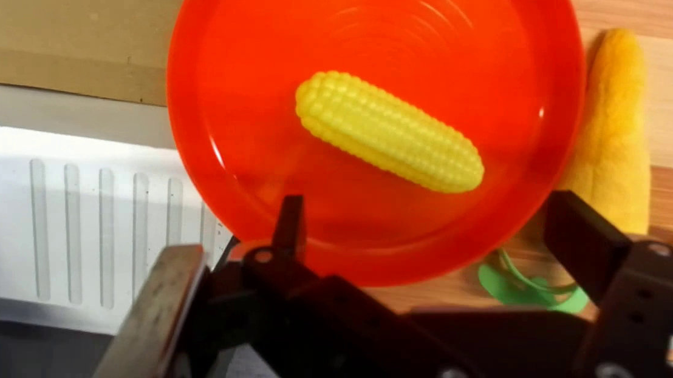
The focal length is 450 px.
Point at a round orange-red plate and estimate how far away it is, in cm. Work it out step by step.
Location: (437, 17)
Edge pixels: (169, 113), (580, 113)
Apparent size = 580 − 169 = 411 px
Actual size ≈ 18.7 cm
Depth = focal length × actual size ÷ apparent size = 450 × 18.7 ÷ 411 = 20.5 cm
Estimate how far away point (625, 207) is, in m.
0.19
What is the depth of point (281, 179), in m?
0.23
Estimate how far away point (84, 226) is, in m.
0.24
